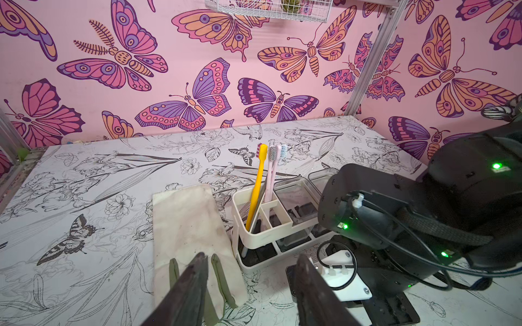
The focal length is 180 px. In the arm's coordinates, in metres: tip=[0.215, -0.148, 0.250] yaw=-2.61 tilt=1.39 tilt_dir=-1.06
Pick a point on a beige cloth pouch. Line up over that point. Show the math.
Beige cloth pouch: at (186, 225)
Where the gripper would land: below the picture
Gap right in the picture ≈ -0.105 m
Gap up in the picture ≈ 0.170 m
Picture right, in the arm's axes = (cos(yaw), sin(yaw)) = (cos(-2.61), sin(-2.61)) = (-0.862, -0.507)
Picture up, in the arm's axes = (-sin(yaw), cos(yaw)) = (0.507, -0.862)
Move = gap right × picture right + gap up × picture up = -0.105 × (-0.862, -0.507) + 0.170 × (0.507, -0.862) = (0.177, -0.093) m
Goal = tip + move = (0.215, -0.148) + (0.177, -0.093) = (0.392, -0.241) m
Length of the move = √(0.177² + (-0.093)²) = 0.200 m
Lined up to begin with (within 0.02 m)? 0.200 ≥ 0.02, so no
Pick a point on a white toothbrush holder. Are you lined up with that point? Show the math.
White toothbrush holder: at (262, 236)
Where the gripper would land: below the picture
Gap right in the picture ≈ 0.028 m
Gap up in the picture ≈ 0.096 m
Picture right, in the arm's axes = (cos(yaw), sin(yaw)) = (cos(-2.61), sin(-2.61)) = (-0.862, -0.507)
Picture up, in the arm's axes = (-sin(yaw), cos(yaw)) = (0.507, -0.862)
Move = gap right × picture right + gap up × picture up = 0.028 × (-0.862, -0.507) + 0.096 × (0.507, -0.862) = (0.025, -0.097) m
Goal = tip + move = (0.215, -0.148) + (0.025, -0.097) = (0.240, -0.245) m
Length of the move = √(0.025² + (-0.097)²) = 0.100 m
Lined up (within 0.02 m)? 0.100 ≥ 0.02, so no
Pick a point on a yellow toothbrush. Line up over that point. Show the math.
Yellow toothbrush: at (258, 183)
Where the gripper would land: below the picture
Gap right in the picture ≈ 0.021 m
Gap up in the picture ≈ 0.172 m
Picture right, in the arm's axes = (cos(yaw), sin(yaw)) = (cos(-2.61), sin(-2.61)) = (-0.862, -0.507)
Picture up, in the arm's axes = (-sin(yaw), cos(yaw)) = (0.507, -0.862)
Move = gap right × picture right + gap up × picture up = 0.021 × (-0.862, -0.507) + 0.172 × (0.507, -0.862) = (0.069, -0.159) m
Goal = tip + move = (0.215, -0.148) + (0.069, -0.159) = (0.284, -0.307) m
Length of the move = √(0.069² + (-0.159)²) = 0.173 m
Lined up to begin with (within 0.02 m)? 0.173 ≥ 0.02, so no
